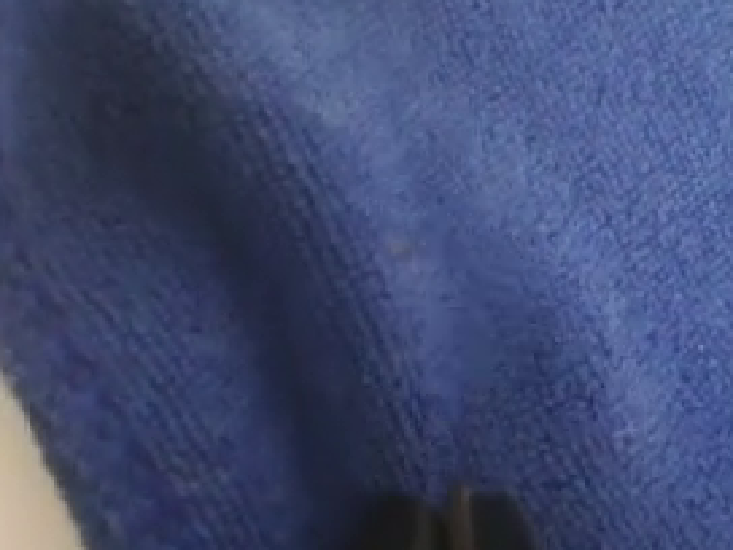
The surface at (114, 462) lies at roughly 114 millimeters from the camera.
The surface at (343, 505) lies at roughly 117 millimeters from the camera.
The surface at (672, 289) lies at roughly 137 millimeters from the camera.
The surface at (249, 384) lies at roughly 117 millimeters from the camera.
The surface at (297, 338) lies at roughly 117 millimeters from the camera.
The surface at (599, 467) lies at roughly 125 millimeters from the camera.
